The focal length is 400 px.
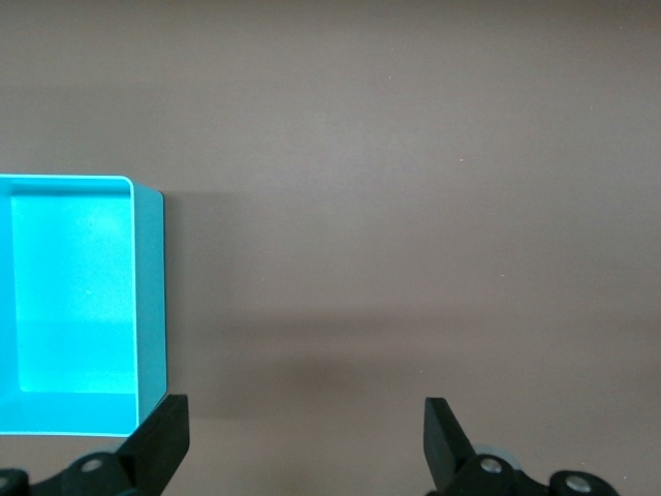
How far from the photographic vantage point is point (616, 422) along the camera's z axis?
591 millimetres

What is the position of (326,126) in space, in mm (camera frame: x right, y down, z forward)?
(-10, -177, 562)

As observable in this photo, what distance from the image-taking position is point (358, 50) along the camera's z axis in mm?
552

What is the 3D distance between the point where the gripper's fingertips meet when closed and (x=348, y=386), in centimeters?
45.2

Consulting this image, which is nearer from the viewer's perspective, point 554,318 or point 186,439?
point 186,439

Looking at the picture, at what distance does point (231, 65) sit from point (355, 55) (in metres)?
0.174

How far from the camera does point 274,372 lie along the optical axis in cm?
59.3

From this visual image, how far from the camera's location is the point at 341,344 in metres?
0.588

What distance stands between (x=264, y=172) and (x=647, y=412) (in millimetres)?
664

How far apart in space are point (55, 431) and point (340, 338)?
0.387m

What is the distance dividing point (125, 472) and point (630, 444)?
0.735 m

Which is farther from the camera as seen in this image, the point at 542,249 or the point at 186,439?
the point at 542,249

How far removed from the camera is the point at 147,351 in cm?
51.4

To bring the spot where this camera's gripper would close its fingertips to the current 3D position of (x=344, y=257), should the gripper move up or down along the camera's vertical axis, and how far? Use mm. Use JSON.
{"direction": "up", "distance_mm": 55}

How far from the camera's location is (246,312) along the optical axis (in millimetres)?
586

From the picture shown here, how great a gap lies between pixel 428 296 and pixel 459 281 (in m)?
0.049

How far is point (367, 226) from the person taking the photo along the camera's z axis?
1.879ft

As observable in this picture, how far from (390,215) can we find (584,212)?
0.904ft

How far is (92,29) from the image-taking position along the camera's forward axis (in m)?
0.556

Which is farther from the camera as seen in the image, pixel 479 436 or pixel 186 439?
pixel 479 436

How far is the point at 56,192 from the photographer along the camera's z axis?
0.569m

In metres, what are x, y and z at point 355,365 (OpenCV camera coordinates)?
(0.033, 0.166, 0.590)

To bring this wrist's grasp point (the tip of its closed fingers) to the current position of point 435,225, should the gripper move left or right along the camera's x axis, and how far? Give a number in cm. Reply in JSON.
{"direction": "right", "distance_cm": 15.5}

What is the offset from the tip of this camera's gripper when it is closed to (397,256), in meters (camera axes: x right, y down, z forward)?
(0.101, -0.056, 0.412)

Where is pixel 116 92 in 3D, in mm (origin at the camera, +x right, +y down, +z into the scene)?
(-308, -227, 562)
